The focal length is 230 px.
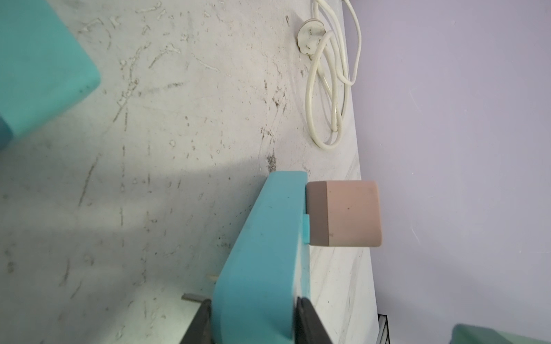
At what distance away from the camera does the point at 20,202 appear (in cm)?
7.2

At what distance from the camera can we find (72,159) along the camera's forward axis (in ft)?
0.28

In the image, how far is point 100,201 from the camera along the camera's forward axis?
0.09m

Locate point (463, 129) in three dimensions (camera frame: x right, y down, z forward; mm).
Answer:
(364, -76, 489)

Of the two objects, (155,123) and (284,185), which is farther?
(284,185)

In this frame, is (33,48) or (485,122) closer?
(33,48)

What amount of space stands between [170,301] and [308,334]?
3.00 inches

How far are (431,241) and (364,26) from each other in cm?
46.7

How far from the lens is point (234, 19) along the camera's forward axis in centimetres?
18.9

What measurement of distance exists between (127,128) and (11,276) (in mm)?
65

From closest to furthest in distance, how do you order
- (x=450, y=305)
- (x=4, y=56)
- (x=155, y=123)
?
(x=4, y=56), (x=155, y=123), (x=450, y=305)

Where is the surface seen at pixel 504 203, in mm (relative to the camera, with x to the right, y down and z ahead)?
(422, 55, 465)

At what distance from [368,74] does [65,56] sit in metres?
0.59

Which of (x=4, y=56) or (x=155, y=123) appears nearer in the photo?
(x=4, y=56)

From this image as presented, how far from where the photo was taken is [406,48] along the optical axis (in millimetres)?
528

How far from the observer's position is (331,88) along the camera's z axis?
0.37m

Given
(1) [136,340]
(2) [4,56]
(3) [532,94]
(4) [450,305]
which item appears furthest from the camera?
(4) [450,305]

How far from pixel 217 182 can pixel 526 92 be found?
1.904ft

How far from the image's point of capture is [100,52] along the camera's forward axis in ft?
0.33

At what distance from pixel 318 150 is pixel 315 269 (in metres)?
0.14

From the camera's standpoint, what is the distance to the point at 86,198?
0.288ft

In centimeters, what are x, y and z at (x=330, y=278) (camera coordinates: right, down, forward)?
(6.9, 12.8, 30.0)

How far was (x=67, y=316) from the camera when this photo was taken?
7.8 centimetres
